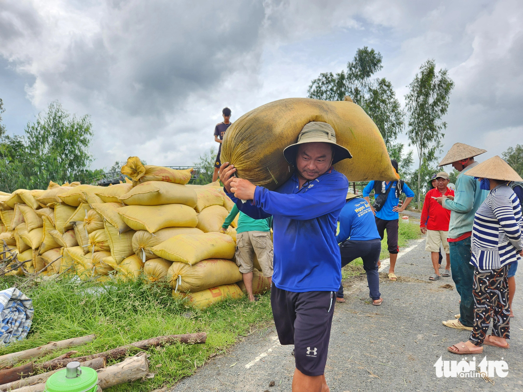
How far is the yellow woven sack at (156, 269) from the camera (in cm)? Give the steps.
Edges: (144, 264), (171, 264)
Physical size ≈ 34.7 cm
Size in pixels = 171 - 144 = 27 px
Focal length ≈ 310 px
Depth = focal length · physical size / size in pixels = 310 · 34.7 / 27 = 398.4 cm
